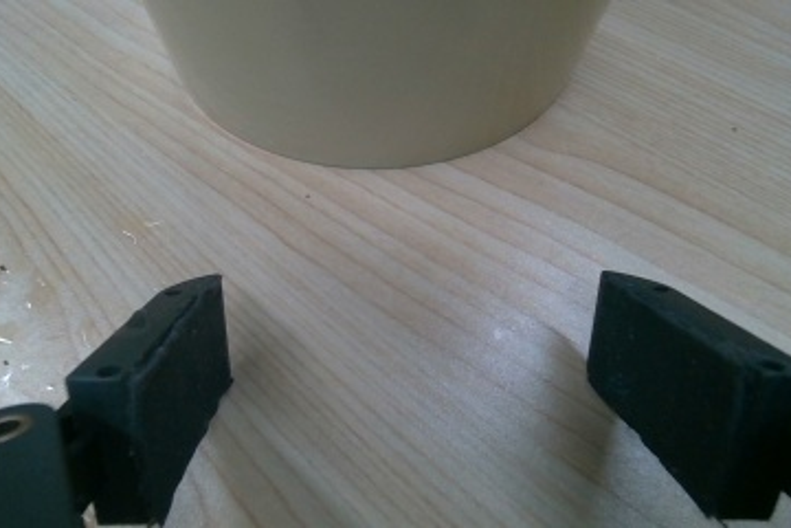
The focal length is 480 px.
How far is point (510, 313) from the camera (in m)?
0.109
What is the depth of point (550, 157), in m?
0.132
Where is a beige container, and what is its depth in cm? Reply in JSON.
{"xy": [354, 82], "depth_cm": 10.5}
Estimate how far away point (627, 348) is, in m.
0.079
